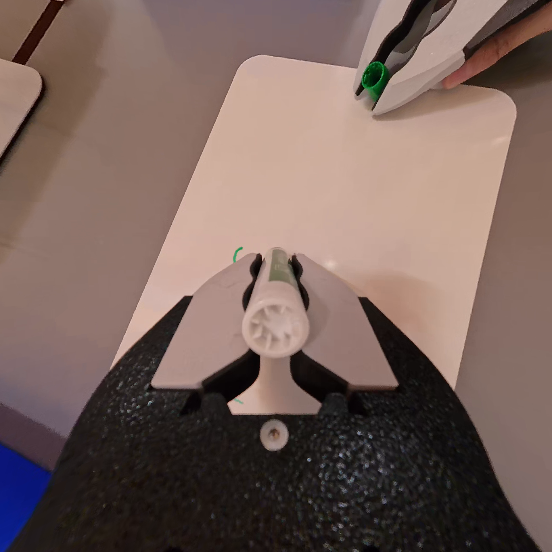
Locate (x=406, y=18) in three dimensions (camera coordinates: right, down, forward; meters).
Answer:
(0.085, -0.167, 0.150)

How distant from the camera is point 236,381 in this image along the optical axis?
0.069 meters

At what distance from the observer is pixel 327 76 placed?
20.2 cm

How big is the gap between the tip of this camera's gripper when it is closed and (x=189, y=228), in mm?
92

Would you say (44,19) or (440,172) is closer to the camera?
(440,172)

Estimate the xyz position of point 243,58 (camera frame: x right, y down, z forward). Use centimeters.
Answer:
(-3.1, -20.5, 21.8)

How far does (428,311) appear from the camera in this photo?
0.159 metres

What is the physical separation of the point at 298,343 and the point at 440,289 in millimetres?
144

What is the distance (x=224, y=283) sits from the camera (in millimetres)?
100

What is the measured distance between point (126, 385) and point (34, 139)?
12.27 inches

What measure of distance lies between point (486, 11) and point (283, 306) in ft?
0.657

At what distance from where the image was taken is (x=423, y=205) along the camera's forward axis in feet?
0.565

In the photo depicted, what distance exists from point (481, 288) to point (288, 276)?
0.155 m

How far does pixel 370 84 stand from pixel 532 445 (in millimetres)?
262

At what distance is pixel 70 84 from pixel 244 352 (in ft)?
1.129

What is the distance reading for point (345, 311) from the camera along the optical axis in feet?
0.282

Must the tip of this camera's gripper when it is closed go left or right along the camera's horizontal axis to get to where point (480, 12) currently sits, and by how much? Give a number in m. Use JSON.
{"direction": "right", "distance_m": 0.113}

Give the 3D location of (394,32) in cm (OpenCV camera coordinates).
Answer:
(8.0, -16.4, 15.6)

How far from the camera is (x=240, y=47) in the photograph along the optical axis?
22.1 cm

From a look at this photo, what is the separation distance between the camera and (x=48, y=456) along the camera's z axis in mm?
172

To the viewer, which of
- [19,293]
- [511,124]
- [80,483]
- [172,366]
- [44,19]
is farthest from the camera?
[44,19]

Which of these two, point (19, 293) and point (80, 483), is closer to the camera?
point (80, 483)

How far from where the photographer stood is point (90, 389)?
178 mm

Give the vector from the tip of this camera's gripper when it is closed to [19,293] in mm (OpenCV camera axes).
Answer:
(-223, 26, 59)

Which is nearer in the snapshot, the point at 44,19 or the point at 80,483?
the point at 80,483

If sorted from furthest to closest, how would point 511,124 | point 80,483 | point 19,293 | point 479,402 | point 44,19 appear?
point 44,19 > point 19,293 > point 511,124 > point 479,402 > point 80,483

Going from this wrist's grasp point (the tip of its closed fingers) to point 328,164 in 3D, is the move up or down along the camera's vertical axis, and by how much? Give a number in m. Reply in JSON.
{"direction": "up", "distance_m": 0.080}
